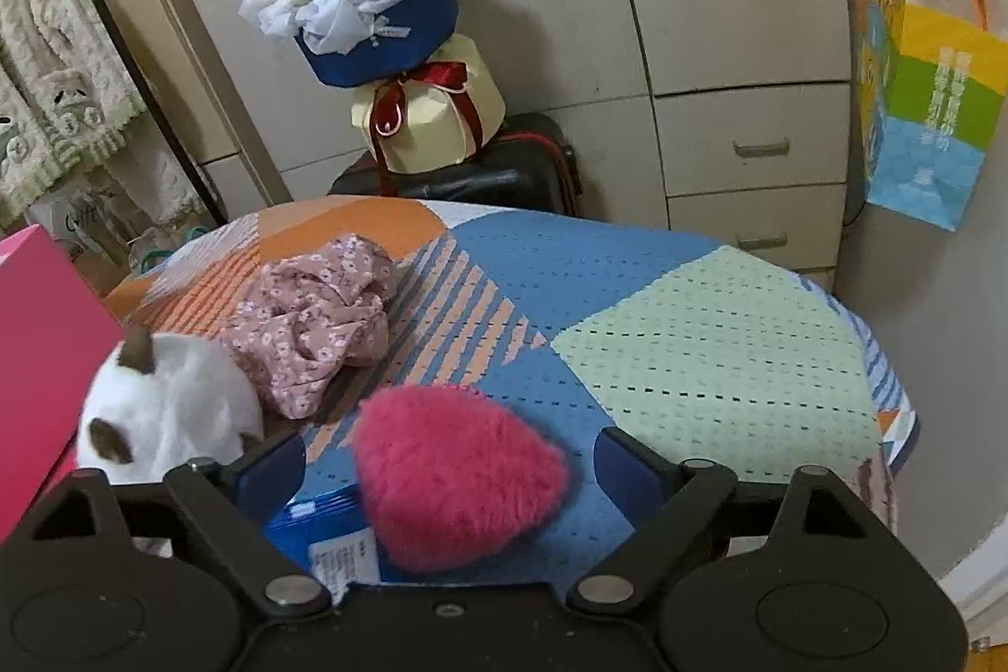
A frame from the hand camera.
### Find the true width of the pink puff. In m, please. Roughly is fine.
0.06

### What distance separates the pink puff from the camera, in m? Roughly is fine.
0.14

